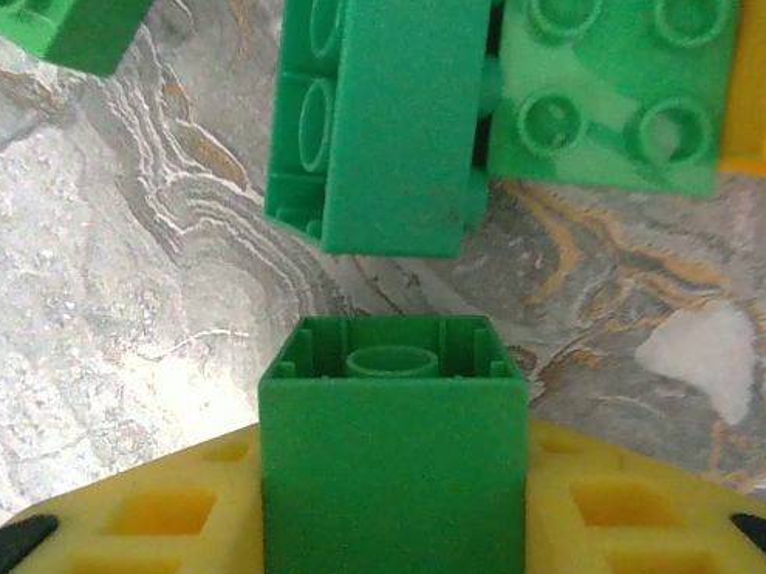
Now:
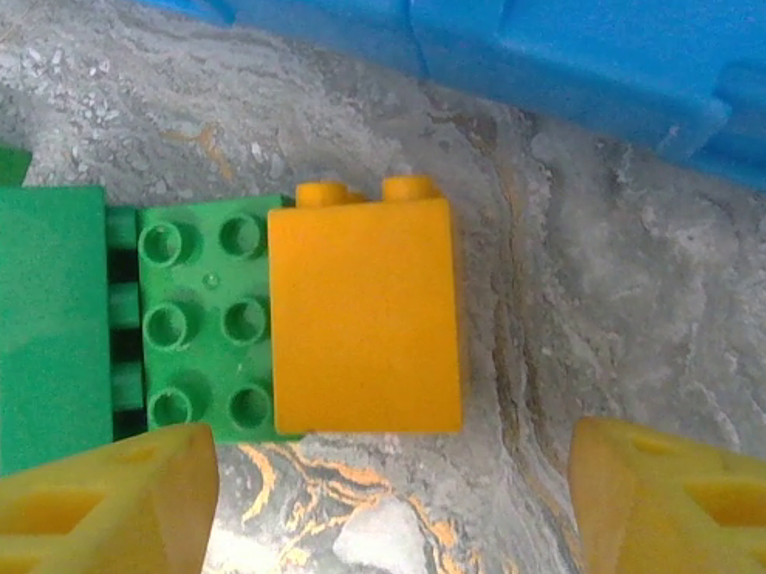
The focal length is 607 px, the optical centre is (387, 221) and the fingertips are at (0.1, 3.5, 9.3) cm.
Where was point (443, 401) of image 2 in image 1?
out of view
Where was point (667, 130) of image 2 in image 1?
out of view
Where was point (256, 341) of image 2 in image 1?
[708, 40]
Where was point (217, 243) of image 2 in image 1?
out of view
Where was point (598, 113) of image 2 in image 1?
out of view
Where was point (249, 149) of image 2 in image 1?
out of view
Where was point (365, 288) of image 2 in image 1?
out of view
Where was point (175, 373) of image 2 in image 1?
[563, 72]
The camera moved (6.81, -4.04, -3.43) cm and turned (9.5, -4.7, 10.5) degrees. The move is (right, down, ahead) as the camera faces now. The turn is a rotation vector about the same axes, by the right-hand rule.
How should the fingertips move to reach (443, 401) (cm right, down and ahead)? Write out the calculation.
Match in image 1: out of view, so can't triangulate
Depth by eye ≈ 9.7 cm
Right of the camera = (x - centre x) · depth / focal length = (443 - 387) · 9.7 / 607 = 0.9 cm
Down from the camera = (y - centre y) · depth / focal length = (401 - 221) · 9.7 / 607 = 2.9 cm
From the fingertips = (right, down, depth) - fingertips = (0.9, 2.9, 9.7) - (0.1, 3.5, 9.3) = (0.8, -0.6, 0.4) cm
Would the fingertips close on that exact spot? maybe
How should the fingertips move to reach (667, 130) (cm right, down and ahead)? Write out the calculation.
Match in image 1: out of view, so can't triangulate
Depth by eye ≈ 8.5 cm
Right of the camera = (x - centre x) · depth / focal length = (667 - 387) · 8.5 / 607 = 3.9 cm
Down from the camera = (y - centre y) · depth / focal length = (130 - 221) · 8.5 / 607 = -1.3 cm
From the fingertips = (right, down, depth) - fingertips = (3.9, -1.3, 8.5) - (0.1, 3.5, 9.3) = (3.8, -4.8, -0.8) cm
Would the fingertips close on that exact spot? no
